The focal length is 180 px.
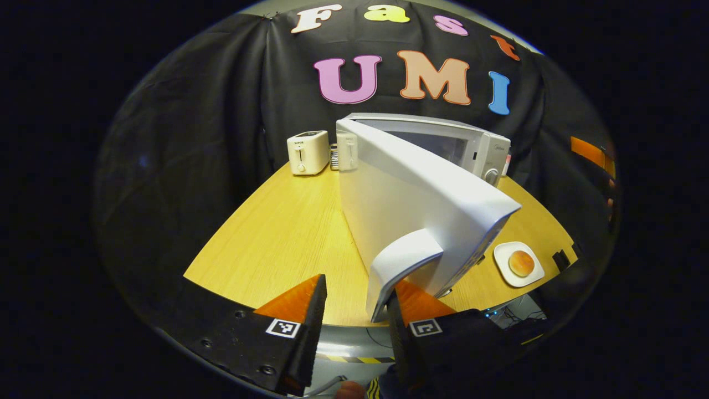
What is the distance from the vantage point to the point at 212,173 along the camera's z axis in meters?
0.494

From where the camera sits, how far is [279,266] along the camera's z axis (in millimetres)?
298

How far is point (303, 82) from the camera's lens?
60.1 centimetres

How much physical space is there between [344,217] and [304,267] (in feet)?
0.574

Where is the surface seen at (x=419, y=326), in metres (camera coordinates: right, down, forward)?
(0.032, 0.068, 0.063)

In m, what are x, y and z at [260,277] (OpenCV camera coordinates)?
(-0.178, 0.155, 0.271)

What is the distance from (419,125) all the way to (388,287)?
13.45 inches

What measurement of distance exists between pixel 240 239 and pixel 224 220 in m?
0.342

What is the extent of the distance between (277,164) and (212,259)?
0.676 metres

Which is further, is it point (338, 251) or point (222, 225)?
point (222, 225)

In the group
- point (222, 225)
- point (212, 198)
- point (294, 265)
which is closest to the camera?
point (294, 265)

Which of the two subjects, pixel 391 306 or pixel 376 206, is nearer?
pixel 391 306

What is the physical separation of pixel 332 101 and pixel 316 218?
60.2 centimetres

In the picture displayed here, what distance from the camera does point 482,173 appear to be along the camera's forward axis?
1.132 feet

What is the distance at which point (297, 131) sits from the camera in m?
0.747

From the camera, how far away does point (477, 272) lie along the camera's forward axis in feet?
0.848

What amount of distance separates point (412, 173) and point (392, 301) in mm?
99

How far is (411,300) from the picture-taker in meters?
0.097

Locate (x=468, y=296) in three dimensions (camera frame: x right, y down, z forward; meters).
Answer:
(0.188, 0.173, 0.212)

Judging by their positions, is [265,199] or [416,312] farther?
[265,199]

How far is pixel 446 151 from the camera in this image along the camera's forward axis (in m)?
0.354

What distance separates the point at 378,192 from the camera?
0.175 meters

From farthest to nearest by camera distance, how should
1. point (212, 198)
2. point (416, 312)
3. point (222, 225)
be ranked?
point (212, 198) > point (222, 225) > point (416, 312)
